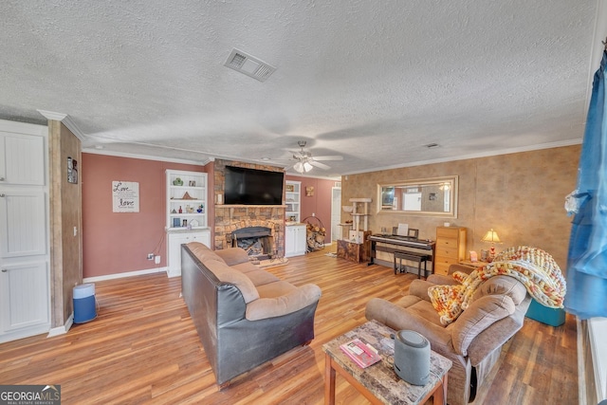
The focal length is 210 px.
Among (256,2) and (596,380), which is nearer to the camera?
(256,2)

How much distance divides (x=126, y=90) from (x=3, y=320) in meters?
2.78

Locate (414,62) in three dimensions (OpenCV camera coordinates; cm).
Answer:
(77, -97, 146)

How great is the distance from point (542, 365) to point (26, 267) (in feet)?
17.7

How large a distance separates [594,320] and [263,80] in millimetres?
3247

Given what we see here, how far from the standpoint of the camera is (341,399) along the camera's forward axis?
1.66m

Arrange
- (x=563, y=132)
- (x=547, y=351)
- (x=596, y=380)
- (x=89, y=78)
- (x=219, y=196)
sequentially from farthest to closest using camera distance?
(x=219, y=196)
(x=563, y=132)
(x=547, y=351)
(x=89, y=78)
(x=596, y=380)

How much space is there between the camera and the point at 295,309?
79.5 inches

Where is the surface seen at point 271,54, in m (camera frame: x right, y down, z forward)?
(-0.21, -0.96, 1.38)

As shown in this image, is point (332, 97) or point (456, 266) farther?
point (456, 266)

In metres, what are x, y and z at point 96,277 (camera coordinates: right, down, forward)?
(-3.87, 1.40, 3.96)

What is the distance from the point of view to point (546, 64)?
4.78 feet

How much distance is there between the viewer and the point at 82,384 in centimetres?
175

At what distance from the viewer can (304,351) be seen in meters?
2.18

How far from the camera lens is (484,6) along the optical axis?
3.39 ft

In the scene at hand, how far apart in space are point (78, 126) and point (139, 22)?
260 cm

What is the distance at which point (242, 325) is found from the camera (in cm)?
176

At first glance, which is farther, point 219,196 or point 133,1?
point 219,196

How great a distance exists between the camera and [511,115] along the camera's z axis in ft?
7.48

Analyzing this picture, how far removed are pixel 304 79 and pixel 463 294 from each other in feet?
7.57

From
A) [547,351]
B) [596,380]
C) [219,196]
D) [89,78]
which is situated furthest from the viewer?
[219,196]

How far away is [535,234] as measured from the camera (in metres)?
3.35

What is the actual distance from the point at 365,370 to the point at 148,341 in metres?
2.35
